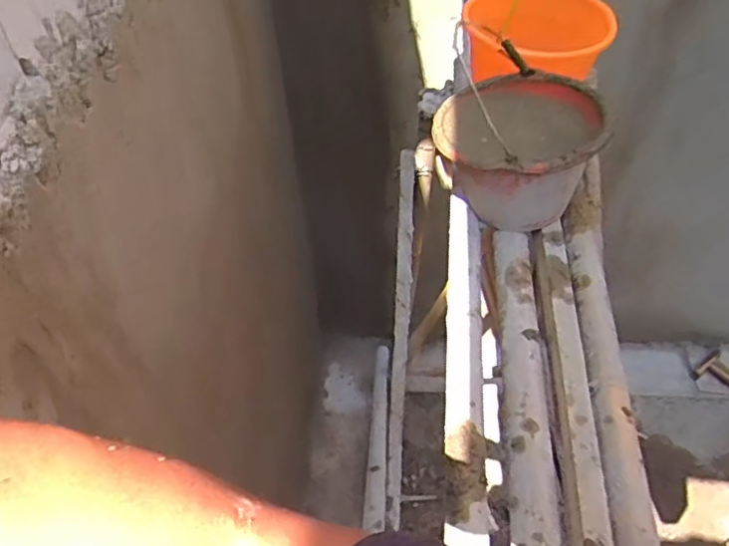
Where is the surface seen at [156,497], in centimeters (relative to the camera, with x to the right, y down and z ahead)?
(-7.4, 8.0, 21.9)

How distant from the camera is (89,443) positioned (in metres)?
0.22

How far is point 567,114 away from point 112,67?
0.73 meters

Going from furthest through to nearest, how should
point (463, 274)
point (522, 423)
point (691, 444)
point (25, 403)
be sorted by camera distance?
point (691, 444), point (463, 274), point (522, 423), point (25, 403)

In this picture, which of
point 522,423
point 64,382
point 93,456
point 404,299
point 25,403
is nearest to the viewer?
point 93,456

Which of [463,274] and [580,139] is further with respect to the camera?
[463,274]

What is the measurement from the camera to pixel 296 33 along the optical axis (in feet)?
6.84

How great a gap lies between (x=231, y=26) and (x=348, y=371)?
5.454 feet

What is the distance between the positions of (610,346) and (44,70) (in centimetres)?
85.6

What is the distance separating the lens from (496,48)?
115.2 cm

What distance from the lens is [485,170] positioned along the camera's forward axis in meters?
1.04

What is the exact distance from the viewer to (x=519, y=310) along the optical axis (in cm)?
102.0

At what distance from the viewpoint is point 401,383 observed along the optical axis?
1495mm

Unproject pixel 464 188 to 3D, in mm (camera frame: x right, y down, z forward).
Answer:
(186, -156, 1142)

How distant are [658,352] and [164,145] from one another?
2354 mm

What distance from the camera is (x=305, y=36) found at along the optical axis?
2083 mm

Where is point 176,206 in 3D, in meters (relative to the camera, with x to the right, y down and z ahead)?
(-0.347, -0.122, 1.134)

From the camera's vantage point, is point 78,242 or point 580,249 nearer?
point 78,242

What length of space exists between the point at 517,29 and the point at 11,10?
1077 mm

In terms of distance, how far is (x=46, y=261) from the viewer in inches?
28.68

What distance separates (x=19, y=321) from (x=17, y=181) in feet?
0.50

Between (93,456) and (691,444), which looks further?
(691,444)

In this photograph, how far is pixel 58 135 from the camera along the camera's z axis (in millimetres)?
746
